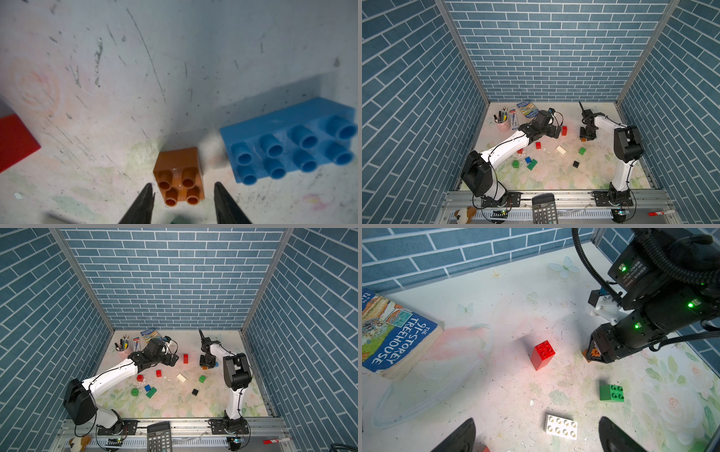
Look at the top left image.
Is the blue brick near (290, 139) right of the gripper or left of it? Going by the photo, right.
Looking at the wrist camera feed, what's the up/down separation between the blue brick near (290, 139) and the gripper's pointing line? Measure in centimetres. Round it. 4 centimetres up.
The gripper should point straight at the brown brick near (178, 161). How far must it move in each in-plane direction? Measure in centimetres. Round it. Go 0 centimetres left and 2 centimetres up.
